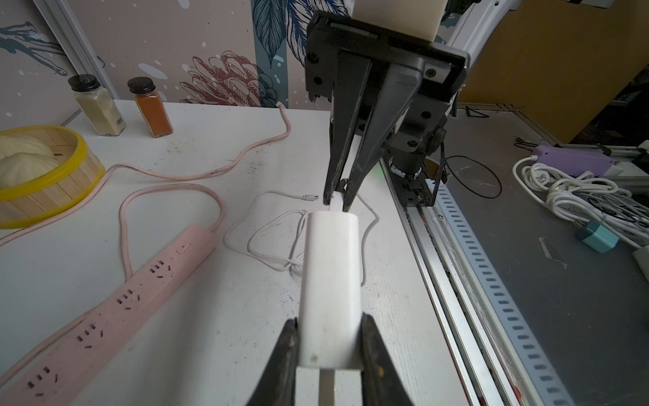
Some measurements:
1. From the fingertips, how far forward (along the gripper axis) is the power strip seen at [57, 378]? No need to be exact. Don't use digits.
Sixty-three millimetres
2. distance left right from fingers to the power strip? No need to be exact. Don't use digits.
Two hundred sixty-two millimetres to the left
